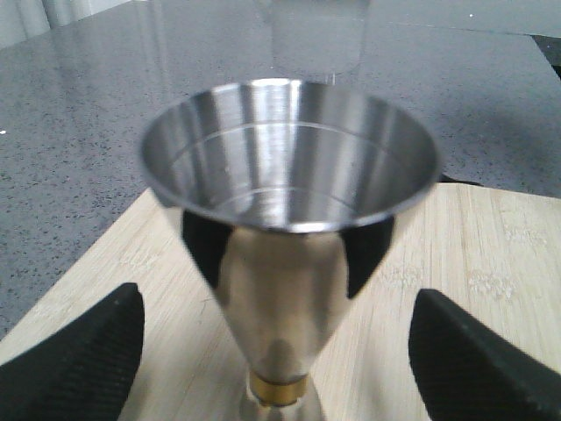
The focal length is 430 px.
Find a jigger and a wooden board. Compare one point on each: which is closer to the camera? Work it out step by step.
Jigger: at (287, 181), depth ~ 9.1 cm
Wooden board: at (479, 245), depth ~ 22.2 cm
Compare the depths: 9.1 < 22.2
Closer: jigger
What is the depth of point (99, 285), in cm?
19.5
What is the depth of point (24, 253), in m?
0.238
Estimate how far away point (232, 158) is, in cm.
8.5
